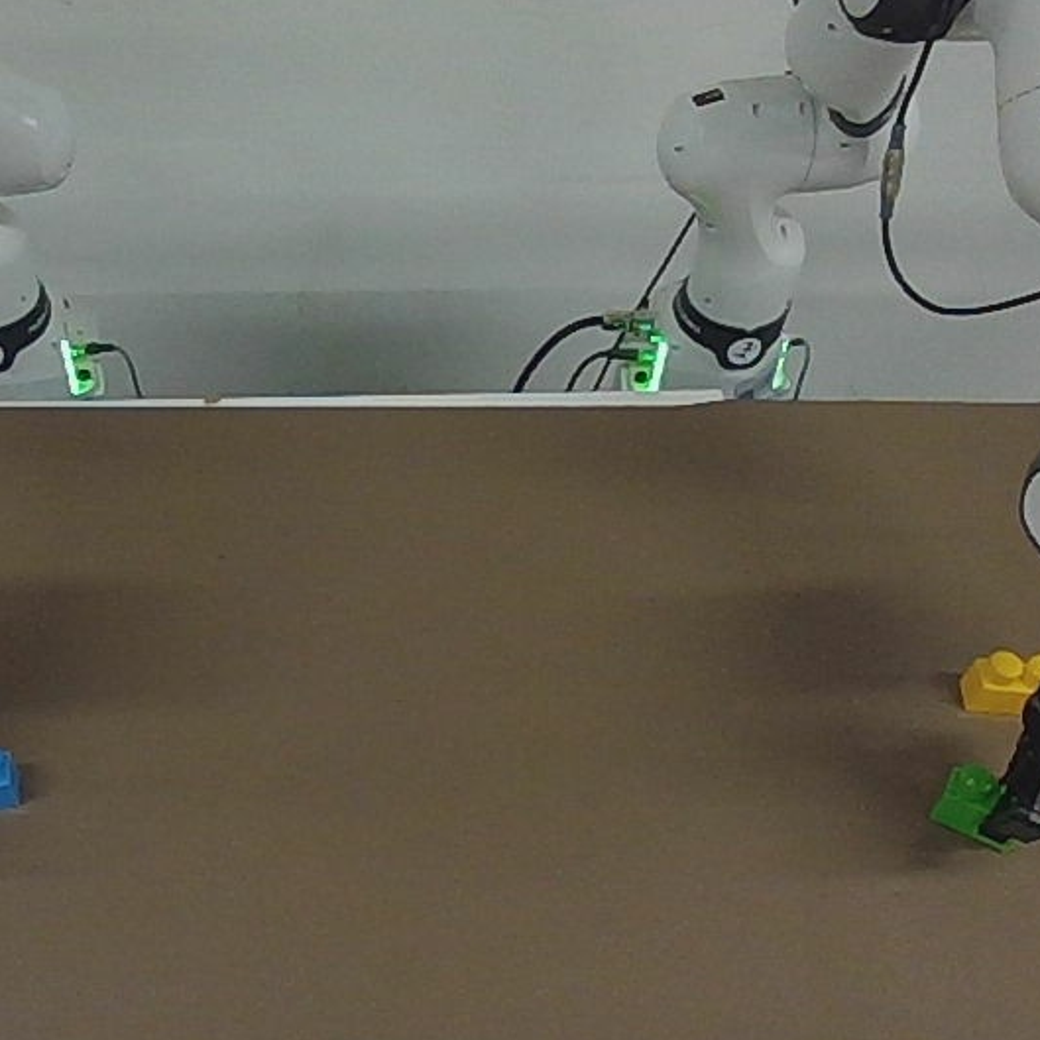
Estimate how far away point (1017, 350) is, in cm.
206.0
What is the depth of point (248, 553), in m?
1.131
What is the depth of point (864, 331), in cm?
202.6
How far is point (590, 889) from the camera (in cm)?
94.1
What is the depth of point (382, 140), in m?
1.694
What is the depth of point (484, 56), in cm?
160.7
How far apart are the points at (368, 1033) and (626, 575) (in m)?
0.485
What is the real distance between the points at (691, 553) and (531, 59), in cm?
84.0
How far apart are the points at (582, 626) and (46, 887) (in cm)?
50.9
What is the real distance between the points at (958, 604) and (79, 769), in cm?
79.6
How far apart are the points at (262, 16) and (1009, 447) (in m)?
1.045
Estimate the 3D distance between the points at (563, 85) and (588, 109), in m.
0.055
